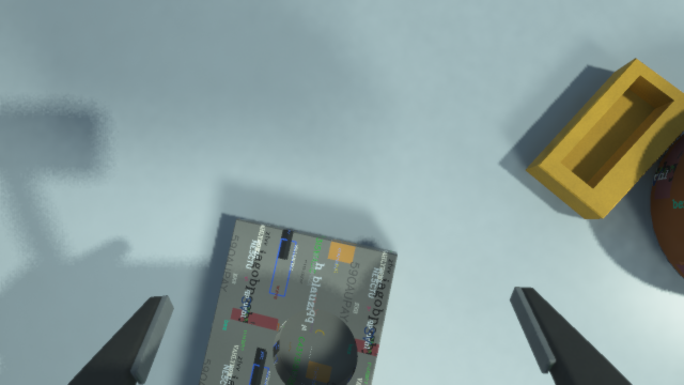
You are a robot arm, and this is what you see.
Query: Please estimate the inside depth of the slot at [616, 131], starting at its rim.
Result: 11 millimeters
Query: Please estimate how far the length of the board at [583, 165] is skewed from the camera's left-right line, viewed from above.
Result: 48°
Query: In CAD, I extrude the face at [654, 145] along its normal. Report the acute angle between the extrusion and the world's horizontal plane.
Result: 90°
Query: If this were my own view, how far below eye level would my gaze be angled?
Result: 82°
